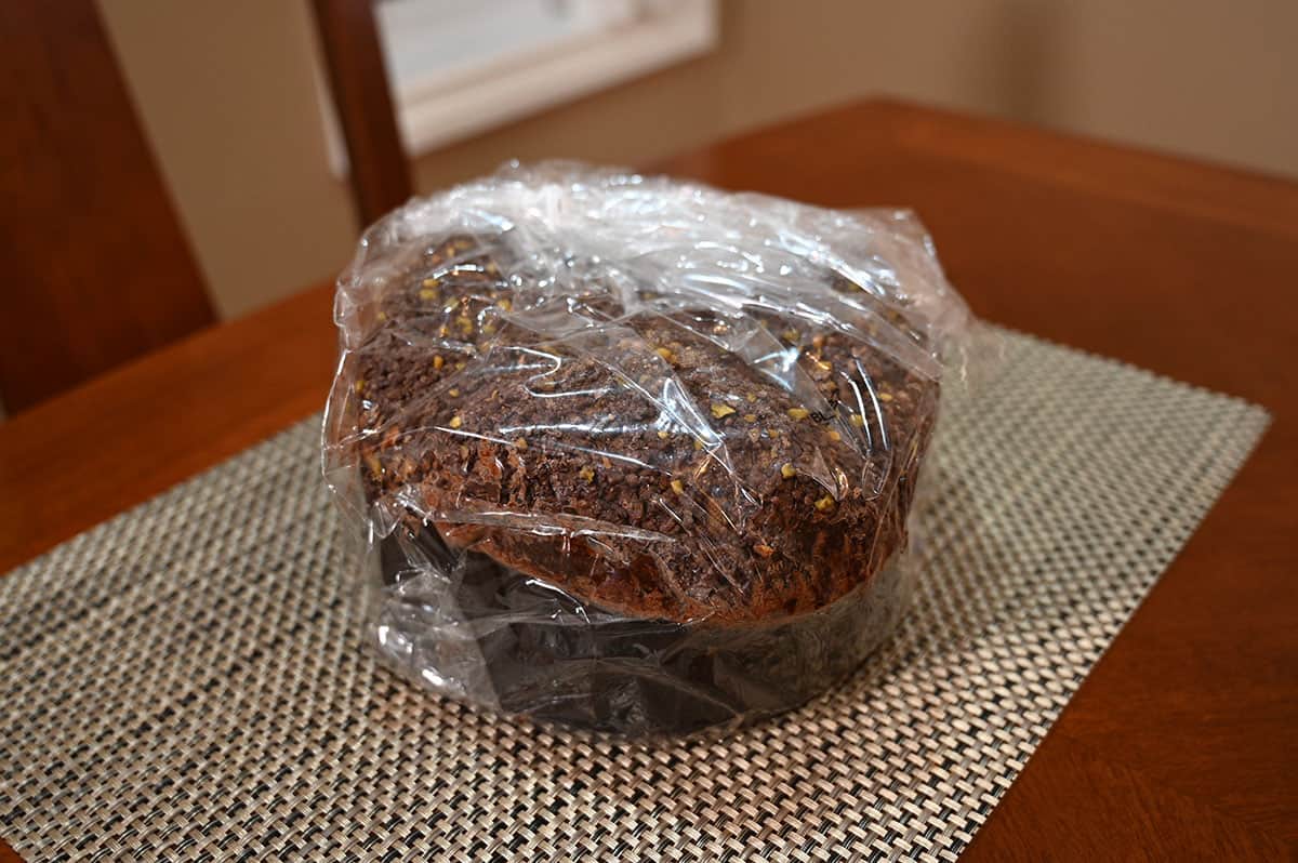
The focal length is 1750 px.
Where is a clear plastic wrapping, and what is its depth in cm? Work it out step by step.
Location: (635, 439)
Endpoints: (329, 465), (936, 413)
Size in pixels = √((936 − 329)² + (465 − 413)²) = 609 px
True size ≈ 20.5 cm
Distance from the camera = focal length × true size / size in pixels = 1750 × 20.5 / 609 = 58.9 cm
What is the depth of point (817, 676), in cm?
59.9
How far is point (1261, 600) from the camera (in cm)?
64.0
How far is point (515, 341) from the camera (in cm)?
60.5
